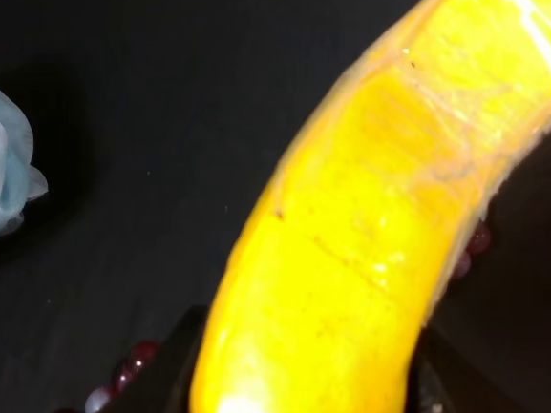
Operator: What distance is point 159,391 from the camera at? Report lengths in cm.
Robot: 8 centimeters.
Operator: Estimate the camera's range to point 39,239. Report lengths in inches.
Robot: 13 inches.
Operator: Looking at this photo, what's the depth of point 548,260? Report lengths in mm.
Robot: 299 millimeters.
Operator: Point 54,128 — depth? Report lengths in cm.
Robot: 35 centimeters.
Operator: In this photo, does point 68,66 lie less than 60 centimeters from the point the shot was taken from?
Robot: Yes.
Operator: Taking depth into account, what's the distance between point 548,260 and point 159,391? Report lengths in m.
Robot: 0.27 meters.
